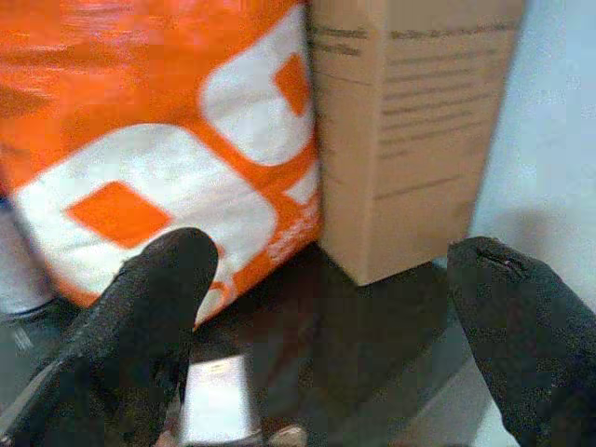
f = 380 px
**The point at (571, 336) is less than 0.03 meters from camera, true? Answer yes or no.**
No.

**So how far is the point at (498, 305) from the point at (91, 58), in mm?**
291

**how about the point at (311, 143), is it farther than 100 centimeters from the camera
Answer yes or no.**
No.

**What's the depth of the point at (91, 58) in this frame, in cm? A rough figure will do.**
26

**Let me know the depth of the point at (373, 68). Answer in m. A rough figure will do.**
0.33

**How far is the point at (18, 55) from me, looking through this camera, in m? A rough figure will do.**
0.25

